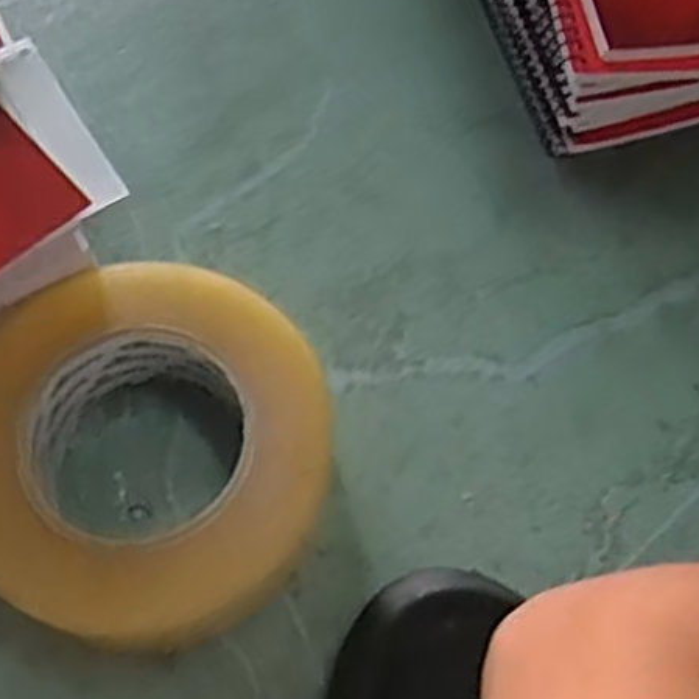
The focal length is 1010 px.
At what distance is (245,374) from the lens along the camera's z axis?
0.352 metres

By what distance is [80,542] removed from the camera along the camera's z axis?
333mm

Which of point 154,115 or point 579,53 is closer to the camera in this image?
point 579,53

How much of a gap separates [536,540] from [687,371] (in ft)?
0.315

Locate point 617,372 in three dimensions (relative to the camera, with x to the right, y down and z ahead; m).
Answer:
(0.109, 0.009, 0.409)

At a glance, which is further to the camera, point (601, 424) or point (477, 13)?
point (477, 13)

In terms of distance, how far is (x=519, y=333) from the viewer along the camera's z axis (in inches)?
16.37

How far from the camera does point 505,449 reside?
0.397 metres

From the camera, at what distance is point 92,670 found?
363 millimetres

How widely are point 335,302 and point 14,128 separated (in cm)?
14.3

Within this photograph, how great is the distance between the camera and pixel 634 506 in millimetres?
390

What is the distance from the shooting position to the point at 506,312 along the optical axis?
0.419 m

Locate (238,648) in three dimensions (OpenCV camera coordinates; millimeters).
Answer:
(-40, 108, 368)

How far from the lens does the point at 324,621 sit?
1.219 feet

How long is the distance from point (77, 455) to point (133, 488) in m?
0.026

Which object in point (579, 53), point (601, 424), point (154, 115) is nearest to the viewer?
point (579, 53)

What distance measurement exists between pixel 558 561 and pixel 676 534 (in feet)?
0.156

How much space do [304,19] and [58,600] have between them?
0.946ft

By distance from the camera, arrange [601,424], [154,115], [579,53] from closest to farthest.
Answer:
1. [579,53]
2. [601,424]
3. [154,115]

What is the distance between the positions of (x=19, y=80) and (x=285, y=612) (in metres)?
0.219

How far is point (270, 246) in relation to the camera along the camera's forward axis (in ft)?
1.410

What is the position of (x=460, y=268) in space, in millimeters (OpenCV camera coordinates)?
(47, -35, 428)

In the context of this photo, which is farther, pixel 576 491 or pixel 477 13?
pixel 477 13
